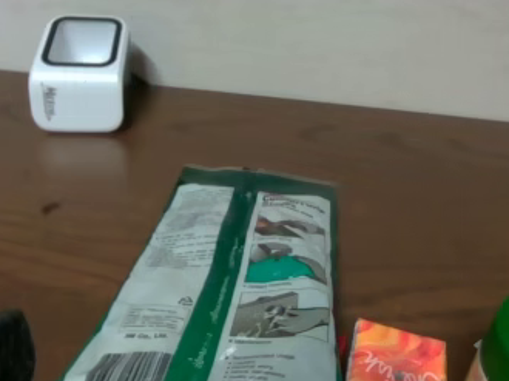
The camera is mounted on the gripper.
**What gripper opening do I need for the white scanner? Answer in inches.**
3.6 inches

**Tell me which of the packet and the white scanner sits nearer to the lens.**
the packet

